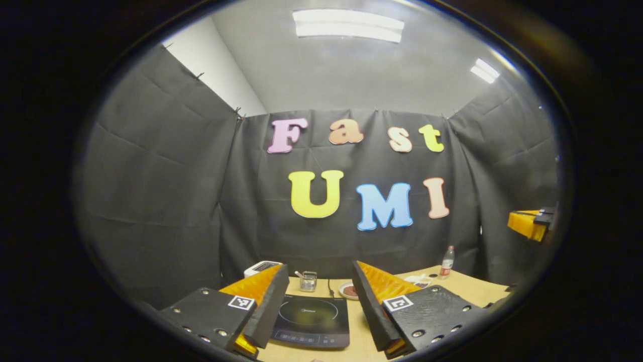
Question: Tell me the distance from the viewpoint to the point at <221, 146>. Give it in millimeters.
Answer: about 1054 millimeters

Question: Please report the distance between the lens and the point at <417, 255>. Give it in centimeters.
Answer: about 84.9 centimeters

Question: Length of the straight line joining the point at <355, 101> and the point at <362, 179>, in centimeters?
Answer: about 209.1 centimeters

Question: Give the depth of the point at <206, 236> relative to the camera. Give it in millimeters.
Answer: about 769 millimeters

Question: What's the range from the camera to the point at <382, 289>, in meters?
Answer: about 0.086 meters

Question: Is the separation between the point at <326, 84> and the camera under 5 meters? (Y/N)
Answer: Y

